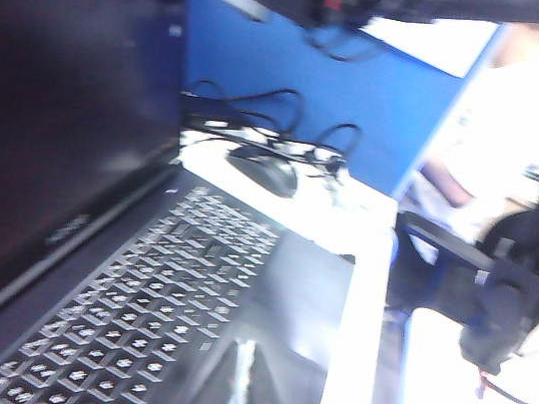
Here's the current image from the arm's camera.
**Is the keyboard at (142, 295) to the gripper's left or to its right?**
left

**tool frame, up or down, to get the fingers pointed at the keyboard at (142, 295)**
down

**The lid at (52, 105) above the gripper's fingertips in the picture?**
yes

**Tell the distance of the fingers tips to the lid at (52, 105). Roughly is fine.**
11 in

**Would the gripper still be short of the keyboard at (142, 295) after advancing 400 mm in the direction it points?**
no

